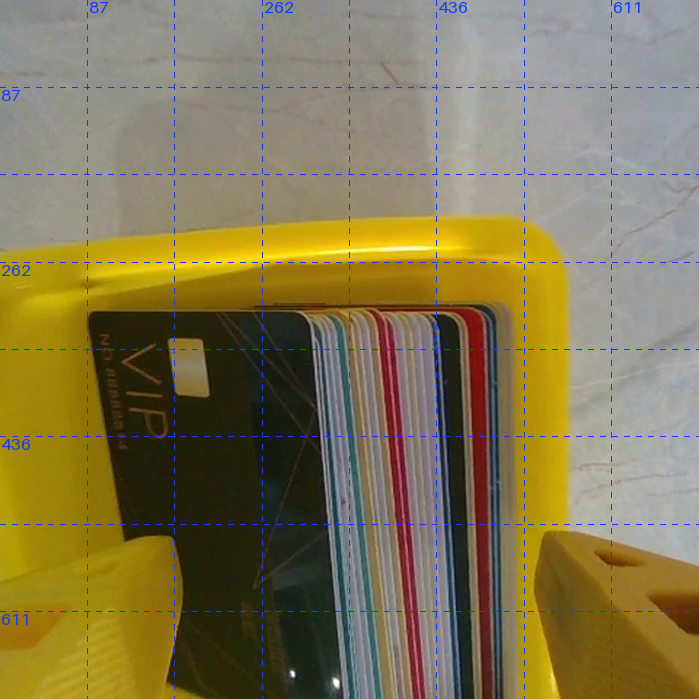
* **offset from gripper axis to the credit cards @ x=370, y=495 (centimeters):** right by 0.2, up by 1.0
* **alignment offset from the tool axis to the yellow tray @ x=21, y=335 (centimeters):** left by 6.9, up by 2.4
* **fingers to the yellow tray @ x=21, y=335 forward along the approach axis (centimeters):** 3.8
